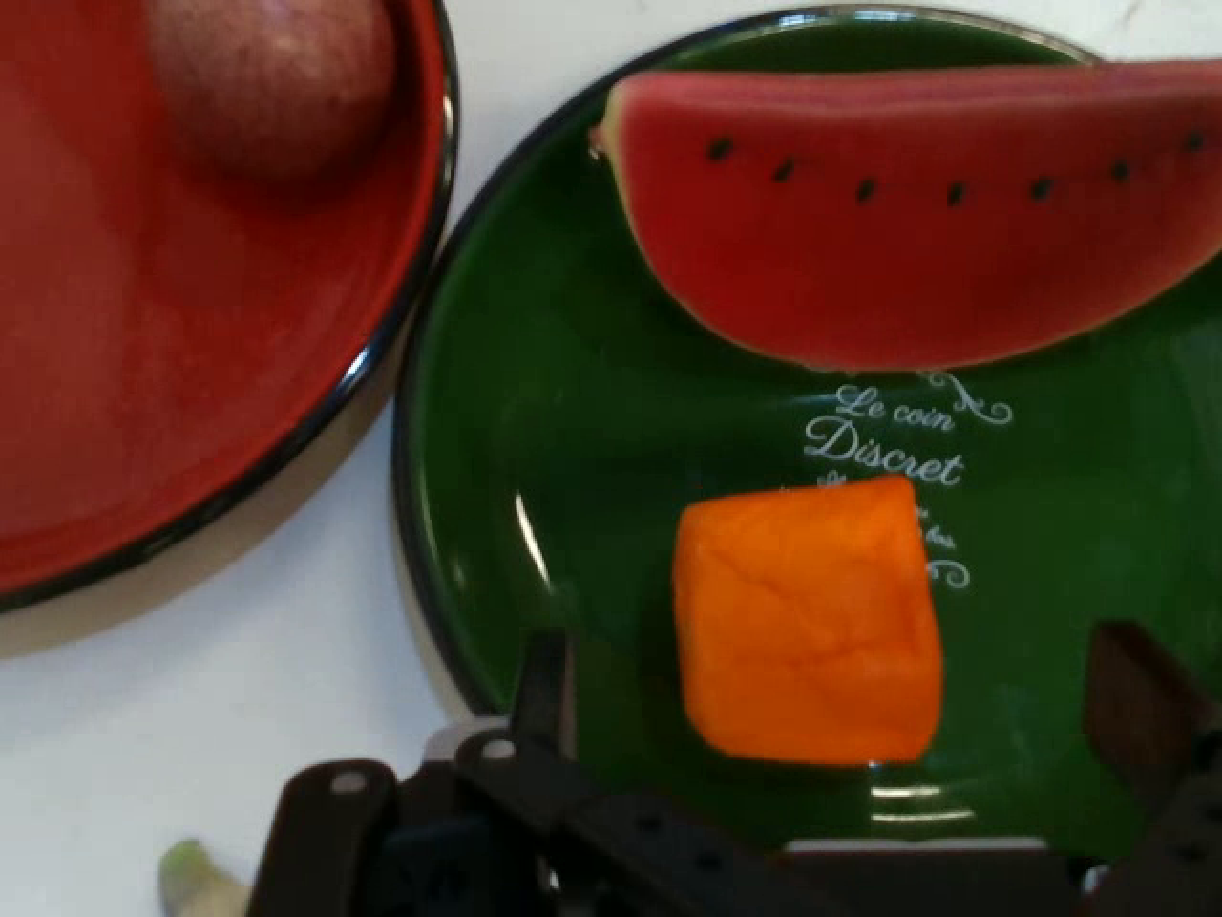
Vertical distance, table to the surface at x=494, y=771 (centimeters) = 14.8
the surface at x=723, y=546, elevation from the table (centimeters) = 5.7
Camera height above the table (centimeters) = 27.6
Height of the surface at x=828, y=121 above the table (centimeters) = 8.1
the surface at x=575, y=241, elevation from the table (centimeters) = 1.8
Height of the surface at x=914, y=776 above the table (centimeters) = 0.0
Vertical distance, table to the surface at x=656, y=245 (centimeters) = 5.7
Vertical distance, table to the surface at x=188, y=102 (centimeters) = 4.1
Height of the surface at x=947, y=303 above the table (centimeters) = 3.2
